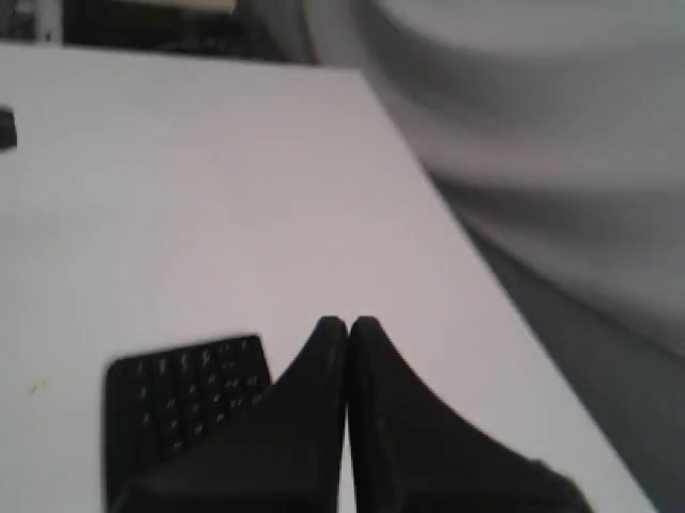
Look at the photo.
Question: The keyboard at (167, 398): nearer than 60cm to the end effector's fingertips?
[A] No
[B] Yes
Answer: B

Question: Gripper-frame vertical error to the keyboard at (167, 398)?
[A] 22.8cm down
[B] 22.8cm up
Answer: A

